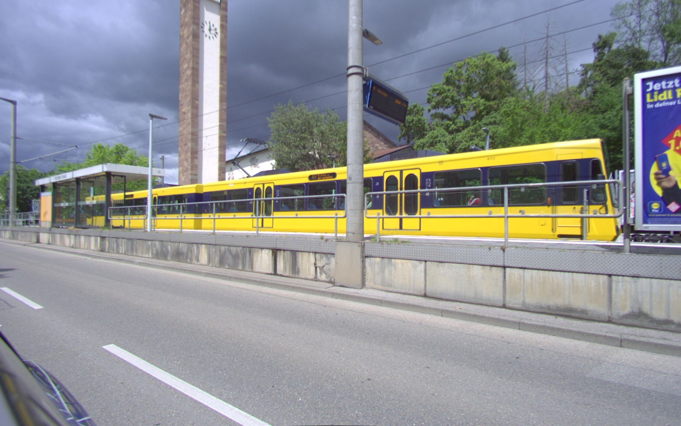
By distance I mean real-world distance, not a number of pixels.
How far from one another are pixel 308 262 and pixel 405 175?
6086mm

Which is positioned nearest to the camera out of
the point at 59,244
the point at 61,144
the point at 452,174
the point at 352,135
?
the point at 352,135

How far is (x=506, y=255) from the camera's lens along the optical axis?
16.6 ft

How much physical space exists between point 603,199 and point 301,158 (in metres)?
18.8

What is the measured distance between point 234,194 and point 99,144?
43.7 meters

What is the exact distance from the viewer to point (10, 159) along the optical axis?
80.7 ft

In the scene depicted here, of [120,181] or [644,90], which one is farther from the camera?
[120,181]

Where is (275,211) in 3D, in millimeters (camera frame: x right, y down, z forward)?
(-2733, -36, 16133)

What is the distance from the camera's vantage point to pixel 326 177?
14.4 metres

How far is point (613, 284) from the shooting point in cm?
431

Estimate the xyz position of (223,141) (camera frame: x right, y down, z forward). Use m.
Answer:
(-13.59, -8.25, 43.00)

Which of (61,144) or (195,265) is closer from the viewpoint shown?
(195,265)

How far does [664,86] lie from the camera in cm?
418

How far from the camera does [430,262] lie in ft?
18.8

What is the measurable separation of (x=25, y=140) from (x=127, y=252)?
20.3 meters

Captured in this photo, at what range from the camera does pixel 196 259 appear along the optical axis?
10005 millimetres

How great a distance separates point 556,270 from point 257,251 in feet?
19.8

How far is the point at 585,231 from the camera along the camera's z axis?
903 centimetres

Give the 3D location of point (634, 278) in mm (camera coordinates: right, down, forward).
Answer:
(3554, 765, 4208)

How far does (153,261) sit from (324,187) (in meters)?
8.66

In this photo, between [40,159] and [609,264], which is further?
[40,159]

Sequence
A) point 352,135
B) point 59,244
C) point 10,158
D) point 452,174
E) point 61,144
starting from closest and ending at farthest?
point 352,135 → point 452,174 → point 59,244 → point 10,158 → point 61,144

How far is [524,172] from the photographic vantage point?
1210 cm
